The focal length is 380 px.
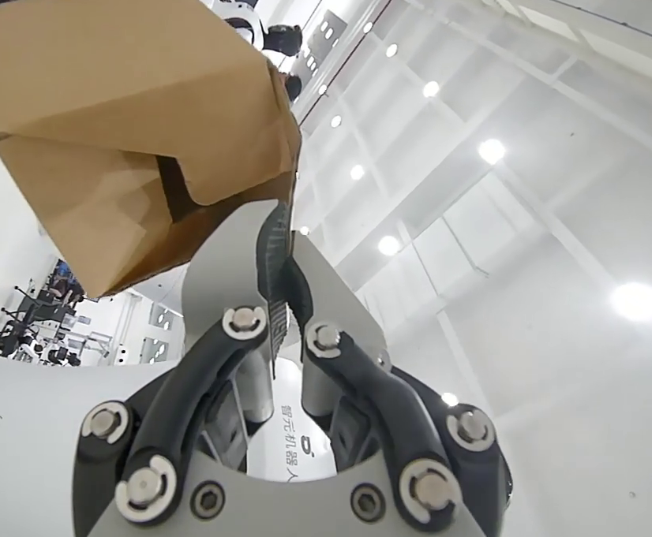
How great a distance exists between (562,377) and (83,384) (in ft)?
12.02

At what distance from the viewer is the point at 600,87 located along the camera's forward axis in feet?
13.63

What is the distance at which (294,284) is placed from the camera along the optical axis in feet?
0.35

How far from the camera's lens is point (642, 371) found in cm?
285.5

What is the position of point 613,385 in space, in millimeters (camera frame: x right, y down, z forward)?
(2112, 856, 2953)

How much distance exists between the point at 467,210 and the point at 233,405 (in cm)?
514.9

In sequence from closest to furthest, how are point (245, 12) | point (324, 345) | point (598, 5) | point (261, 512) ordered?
1. point (261, 512)
2. point (324, 345)
3. point (245, 12)
4. point (598, 5)

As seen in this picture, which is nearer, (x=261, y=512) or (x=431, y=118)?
(x=261, y=512)

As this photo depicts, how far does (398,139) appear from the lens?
236.14 inches

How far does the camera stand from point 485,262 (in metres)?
4.39

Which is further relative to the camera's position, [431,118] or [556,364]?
[431,118]

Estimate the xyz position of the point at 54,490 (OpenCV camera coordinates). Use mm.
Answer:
(-233, 193, 305)

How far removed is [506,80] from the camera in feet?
16.27

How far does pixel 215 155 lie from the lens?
114mm

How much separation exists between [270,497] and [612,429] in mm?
3625

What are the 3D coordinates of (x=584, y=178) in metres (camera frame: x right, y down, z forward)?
(2.599, -0.907, 3.924)

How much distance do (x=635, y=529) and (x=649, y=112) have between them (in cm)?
359.9

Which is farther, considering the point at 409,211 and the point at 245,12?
the point at 409,211

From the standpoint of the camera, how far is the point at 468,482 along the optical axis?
0.07 metres

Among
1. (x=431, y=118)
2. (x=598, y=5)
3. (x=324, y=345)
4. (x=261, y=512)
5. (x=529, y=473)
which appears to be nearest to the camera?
(x=261, y=512)

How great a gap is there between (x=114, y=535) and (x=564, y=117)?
5366mm

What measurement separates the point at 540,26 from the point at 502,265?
3322 mm

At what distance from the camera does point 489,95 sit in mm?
5087
